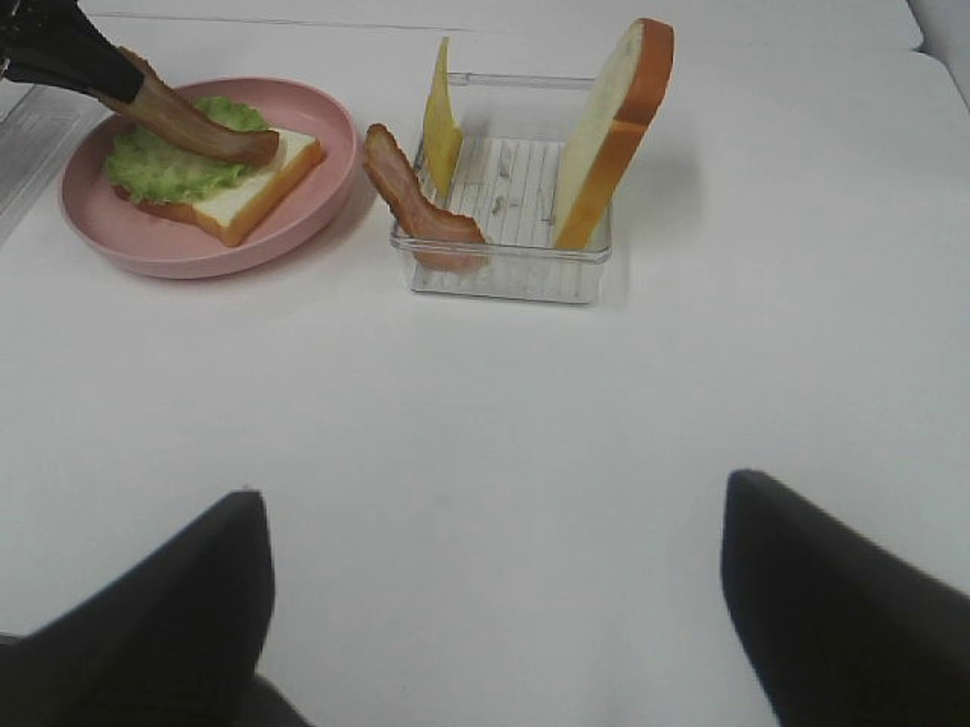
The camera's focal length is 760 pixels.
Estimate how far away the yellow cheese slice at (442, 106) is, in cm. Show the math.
True span: about 10.4 cm
Edges: (442, 38), (442, 194)
Span in pixels = 194 - 38 = 156 px
Depth = focal length * true span / span in pixels = 760 * 10.4 / 156 = 50.7 cm
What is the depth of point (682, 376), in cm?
43.2
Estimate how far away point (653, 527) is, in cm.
37.3
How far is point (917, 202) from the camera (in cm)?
52.0
